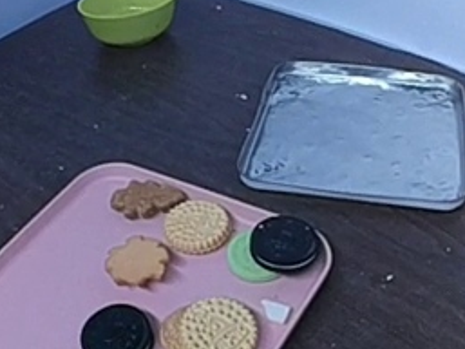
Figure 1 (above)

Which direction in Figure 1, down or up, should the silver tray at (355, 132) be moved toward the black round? down
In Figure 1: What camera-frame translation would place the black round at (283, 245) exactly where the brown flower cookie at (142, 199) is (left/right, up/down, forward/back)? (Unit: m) 0.105 m to the left, 0.036 m up and 0.047 m forward
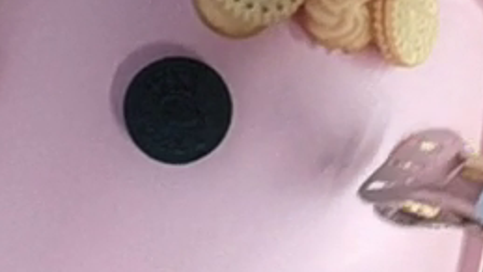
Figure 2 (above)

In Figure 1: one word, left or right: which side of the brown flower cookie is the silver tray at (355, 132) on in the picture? right
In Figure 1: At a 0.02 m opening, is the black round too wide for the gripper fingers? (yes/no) yes
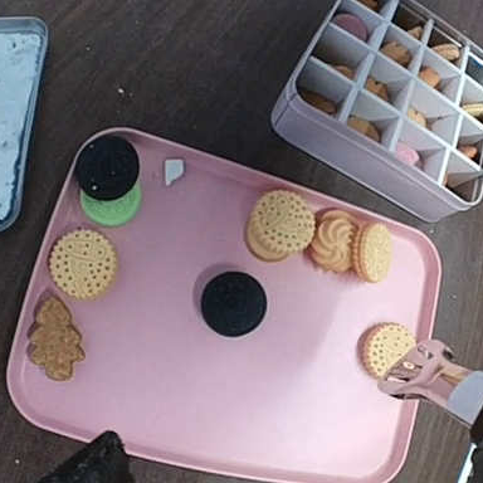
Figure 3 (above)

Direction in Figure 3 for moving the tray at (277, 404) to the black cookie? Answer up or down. up
